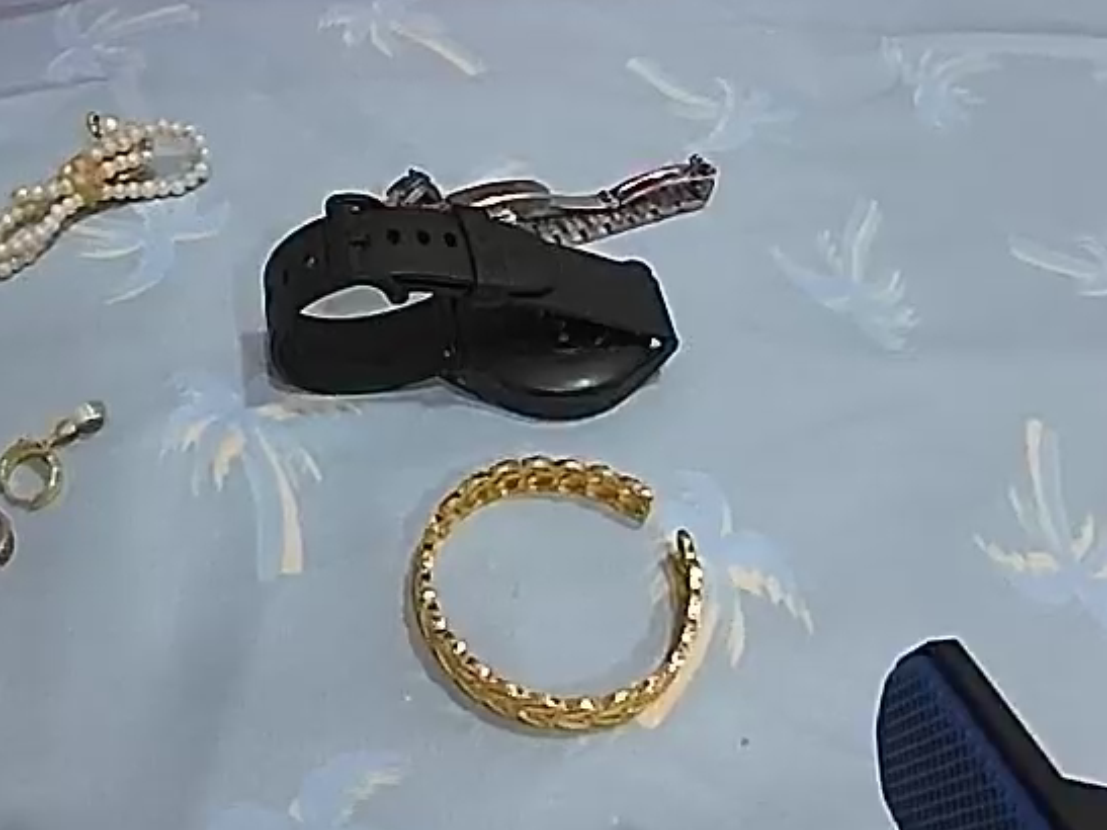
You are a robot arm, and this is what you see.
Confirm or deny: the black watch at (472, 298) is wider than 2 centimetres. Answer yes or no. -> yes
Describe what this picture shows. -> A gold cuff bracelet, a black-strapped watch, a silvery metal band, strings of pearl-like beads and other small jewellery lie on a pale blue cloth printed with palm trees, with part of a dark gripper at the lower right.
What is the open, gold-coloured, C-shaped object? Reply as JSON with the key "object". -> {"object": "bracelet"}
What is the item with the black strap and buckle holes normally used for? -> It is normally worn on the wrist to tell the time.
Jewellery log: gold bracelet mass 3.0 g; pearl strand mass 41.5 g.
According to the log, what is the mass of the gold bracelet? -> 3.0 g
